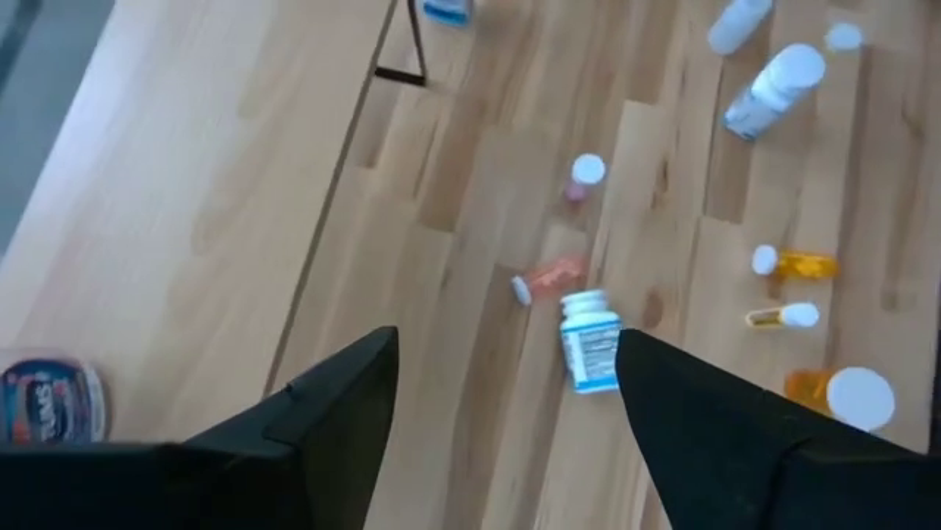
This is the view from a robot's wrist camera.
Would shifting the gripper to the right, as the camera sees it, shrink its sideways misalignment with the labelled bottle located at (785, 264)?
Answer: yes
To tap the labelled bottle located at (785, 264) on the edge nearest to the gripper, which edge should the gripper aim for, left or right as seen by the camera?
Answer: left
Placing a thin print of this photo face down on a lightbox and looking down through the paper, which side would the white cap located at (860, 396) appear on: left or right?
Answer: left
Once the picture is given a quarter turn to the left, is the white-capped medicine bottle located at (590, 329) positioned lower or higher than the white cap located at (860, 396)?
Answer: lower
